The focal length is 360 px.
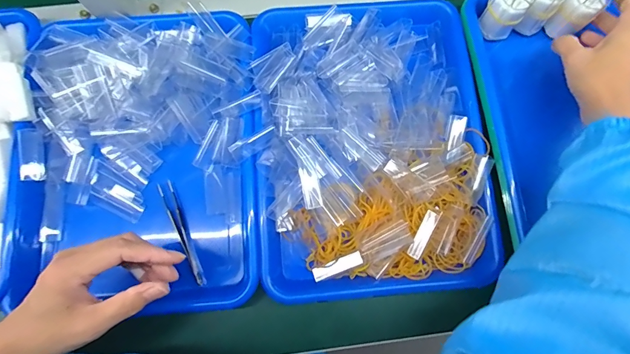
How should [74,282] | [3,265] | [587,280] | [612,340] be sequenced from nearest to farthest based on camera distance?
[612,340] < [587,280] < [74,282] < [3,265]

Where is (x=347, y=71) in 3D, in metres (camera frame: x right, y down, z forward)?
(0.037, -0.118, 0.400)

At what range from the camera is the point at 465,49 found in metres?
0.41

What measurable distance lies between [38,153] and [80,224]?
8.9 cm

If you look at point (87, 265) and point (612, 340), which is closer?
point (612, 340)

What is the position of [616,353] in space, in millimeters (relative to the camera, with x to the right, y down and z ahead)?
(187, 109, 217)

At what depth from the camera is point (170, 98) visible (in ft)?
1.29

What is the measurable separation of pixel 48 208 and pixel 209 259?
0.584 ft

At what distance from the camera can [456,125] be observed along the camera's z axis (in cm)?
39.3

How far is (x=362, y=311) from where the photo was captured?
0.39m

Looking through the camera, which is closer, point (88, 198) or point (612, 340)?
point (612, 340)

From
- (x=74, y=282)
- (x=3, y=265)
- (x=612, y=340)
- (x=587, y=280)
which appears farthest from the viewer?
(x=3, y=265)

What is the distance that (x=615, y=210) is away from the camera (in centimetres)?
25.8

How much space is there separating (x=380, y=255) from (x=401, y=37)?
25.4 centimetres

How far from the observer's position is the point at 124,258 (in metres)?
0.29

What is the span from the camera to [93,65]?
38.4 centimetres

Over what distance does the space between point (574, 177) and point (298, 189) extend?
10.01 inches

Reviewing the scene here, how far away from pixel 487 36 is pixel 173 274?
0.43 metres

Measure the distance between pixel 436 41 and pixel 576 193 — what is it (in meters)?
0.24

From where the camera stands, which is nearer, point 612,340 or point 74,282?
point 612,340

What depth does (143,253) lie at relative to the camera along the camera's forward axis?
0.30 meters

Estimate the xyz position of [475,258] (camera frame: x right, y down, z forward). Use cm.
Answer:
(16.9, 8.5, 37.3)

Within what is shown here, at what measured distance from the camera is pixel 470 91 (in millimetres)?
402
